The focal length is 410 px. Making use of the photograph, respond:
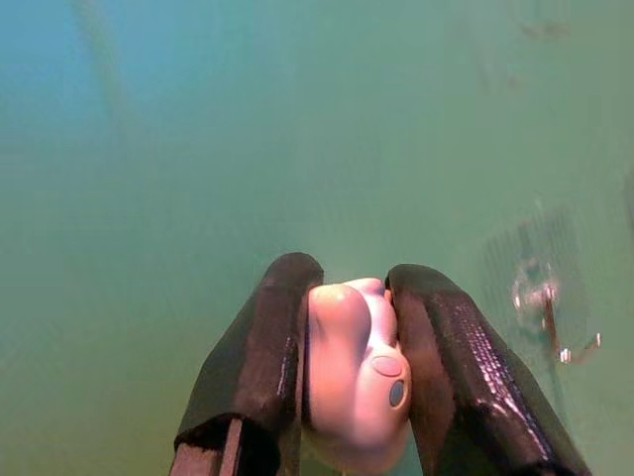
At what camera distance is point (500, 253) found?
0.454ft

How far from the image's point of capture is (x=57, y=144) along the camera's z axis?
9.4 centimetres

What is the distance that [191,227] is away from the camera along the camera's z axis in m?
0.101

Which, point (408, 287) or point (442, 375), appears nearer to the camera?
point (442, 375)

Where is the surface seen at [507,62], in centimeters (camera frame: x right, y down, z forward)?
(6.7, -6.3, 14.4)

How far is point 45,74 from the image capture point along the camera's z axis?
94mm

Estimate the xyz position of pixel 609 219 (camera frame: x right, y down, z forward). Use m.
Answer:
(0.114, -0.007, 0.158)

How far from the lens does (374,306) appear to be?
0.277 ft

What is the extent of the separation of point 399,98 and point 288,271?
7.0cm

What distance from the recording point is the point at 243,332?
0.218 feet

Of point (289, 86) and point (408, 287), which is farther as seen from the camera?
point (289, 86)

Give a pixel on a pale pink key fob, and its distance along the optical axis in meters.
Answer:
[356,382], 0.074 meters

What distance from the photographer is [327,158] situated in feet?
0.379

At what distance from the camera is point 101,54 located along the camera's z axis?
0.320ft

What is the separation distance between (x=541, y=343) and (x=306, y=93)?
0.388ft

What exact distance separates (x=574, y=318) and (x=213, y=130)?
0.143m

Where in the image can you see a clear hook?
[550,318]

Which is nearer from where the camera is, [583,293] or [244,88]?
[244,88]
